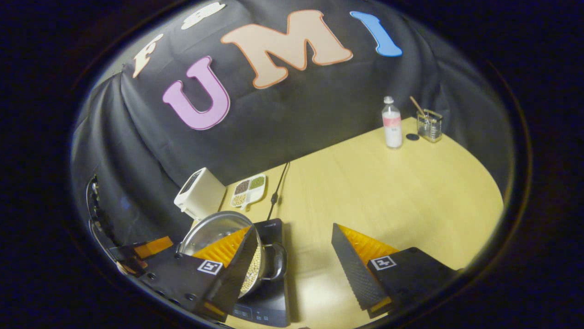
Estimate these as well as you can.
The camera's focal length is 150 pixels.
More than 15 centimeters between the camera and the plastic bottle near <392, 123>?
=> yes
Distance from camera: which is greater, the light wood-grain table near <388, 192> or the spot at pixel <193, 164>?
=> the spot at pixel <193, 164>
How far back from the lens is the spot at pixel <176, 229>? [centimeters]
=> approx. 51.9 centimeters
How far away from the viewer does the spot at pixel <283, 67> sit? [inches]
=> approx. 14.7 inches
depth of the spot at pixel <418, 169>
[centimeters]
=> approx. 27.4 centimeters
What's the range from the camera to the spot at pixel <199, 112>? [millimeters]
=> approx. 433 millimeters
